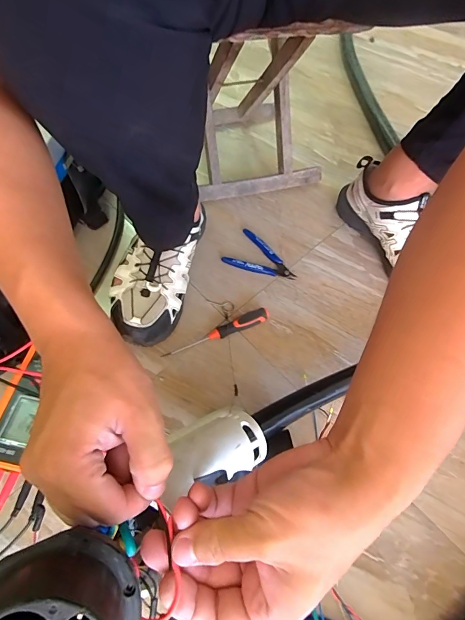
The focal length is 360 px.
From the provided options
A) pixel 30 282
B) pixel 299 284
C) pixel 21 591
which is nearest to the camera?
pixel 21 591

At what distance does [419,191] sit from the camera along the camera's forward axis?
51.8cm

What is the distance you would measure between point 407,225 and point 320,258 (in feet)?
0.465

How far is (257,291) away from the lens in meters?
0.582

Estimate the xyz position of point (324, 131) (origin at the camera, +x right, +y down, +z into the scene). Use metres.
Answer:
(0.204, -0.396, 0.794)

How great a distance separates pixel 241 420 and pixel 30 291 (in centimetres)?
23.5

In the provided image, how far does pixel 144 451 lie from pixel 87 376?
54mm

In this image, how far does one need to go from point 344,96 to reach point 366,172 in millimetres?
386

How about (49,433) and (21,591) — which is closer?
(21,591)

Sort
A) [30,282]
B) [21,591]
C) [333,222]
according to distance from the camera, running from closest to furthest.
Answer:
1. [21,591]
2. [30,282]
3. [333,222]

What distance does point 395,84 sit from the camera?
3.109ft

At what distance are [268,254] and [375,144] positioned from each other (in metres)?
0.403

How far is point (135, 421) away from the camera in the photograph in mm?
207

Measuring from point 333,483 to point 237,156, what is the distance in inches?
29.33

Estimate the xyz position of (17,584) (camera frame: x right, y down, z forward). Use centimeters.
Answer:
(-9.3, 11.9, 15.5)

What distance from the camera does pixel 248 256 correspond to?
0.607 metres

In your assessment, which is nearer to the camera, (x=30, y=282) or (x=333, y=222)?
(x=30, y=282)

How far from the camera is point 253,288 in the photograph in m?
0.584

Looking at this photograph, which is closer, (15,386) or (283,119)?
(15,386)

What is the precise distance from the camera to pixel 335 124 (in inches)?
31.71

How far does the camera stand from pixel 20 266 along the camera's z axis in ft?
0.730

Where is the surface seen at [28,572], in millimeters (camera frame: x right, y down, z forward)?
(-90, 117, 159)

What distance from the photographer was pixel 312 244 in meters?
0.639
